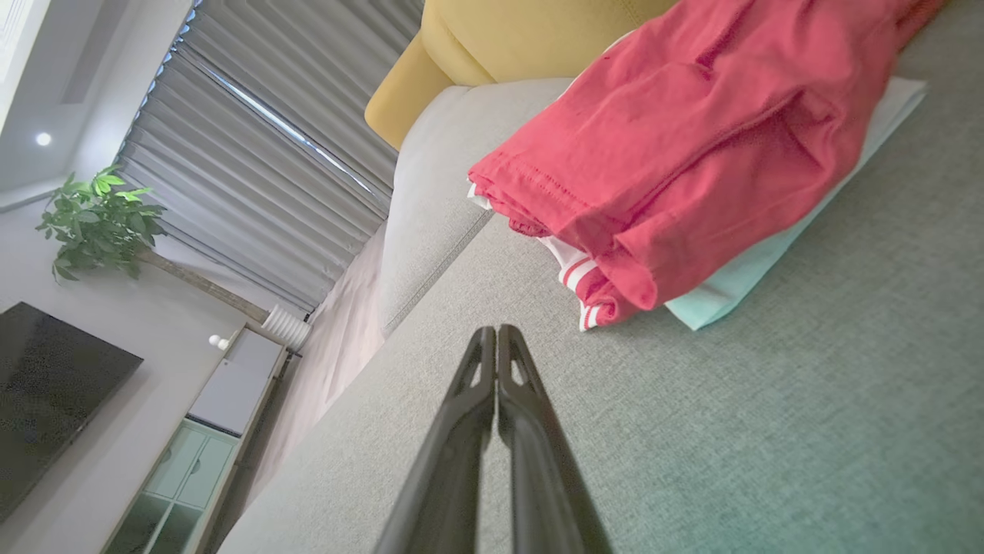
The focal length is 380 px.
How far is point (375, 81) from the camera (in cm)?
313.1
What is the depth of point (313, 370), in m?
2.459
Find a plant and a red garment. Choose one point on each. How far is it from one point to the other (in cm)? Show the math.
Plant: at (100, 224), depth ≈ 252.7 cm
Red garment: at (692, 146), depth ≈ 13.1 cm
Difference in the image plane ≈ 285.7 cm
Depth difference = 252.7 - 13.1 = 239.6 cm
Total distance = √(difference in the image plane² + depth difference²) = √(285.7² + 239.6²) = 372.9 cm
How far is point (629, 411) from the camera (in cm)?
15.6
